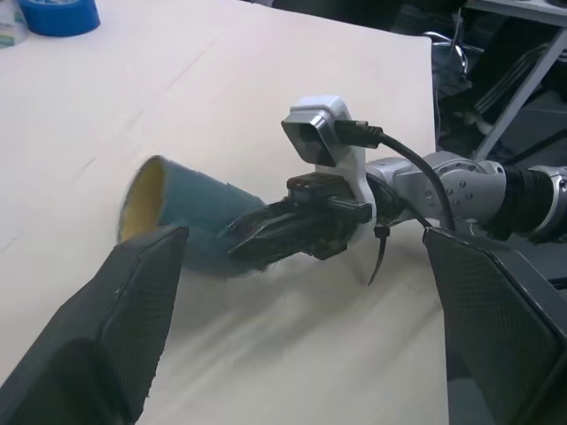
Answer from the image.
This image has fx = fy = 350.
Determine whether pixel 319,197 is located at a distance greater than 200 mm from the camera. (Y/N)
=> Y
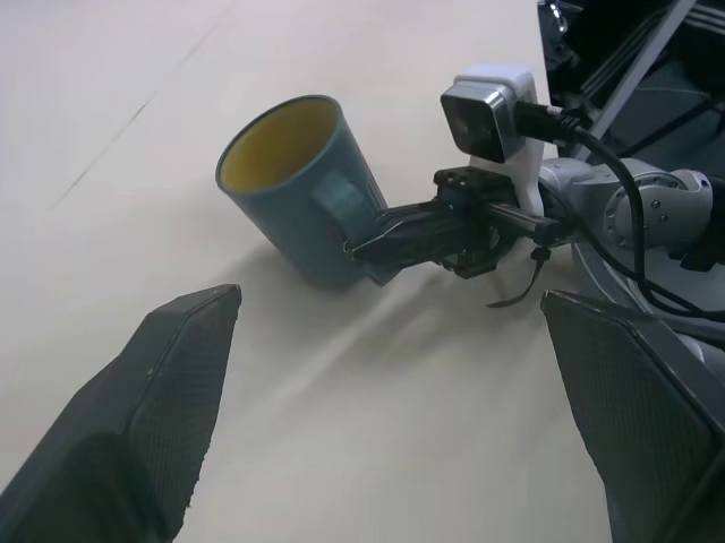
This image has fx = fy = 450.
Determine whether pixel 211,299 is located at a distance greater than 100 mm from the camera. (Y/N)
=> N
